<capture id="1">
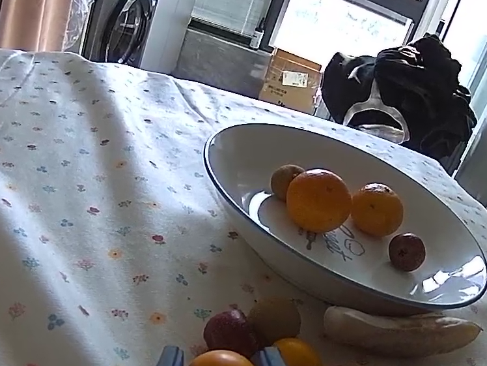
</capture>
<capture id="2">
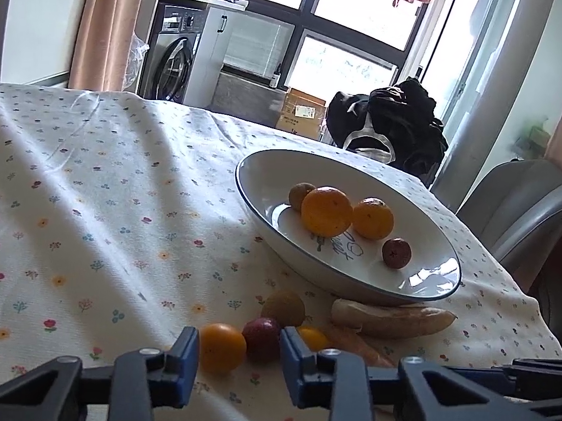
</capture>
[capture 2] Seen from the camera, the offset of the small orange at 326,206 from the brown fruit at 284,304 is 0.044 m right, 0.066 m up and 0.084 m forward.
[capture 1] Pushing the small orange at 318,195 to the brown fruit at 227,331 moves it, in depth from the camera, closer
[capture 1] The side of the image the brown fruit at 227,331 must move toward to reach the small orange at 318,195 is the right.
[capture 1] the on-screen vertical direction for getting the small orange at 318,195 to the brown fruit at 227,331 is down
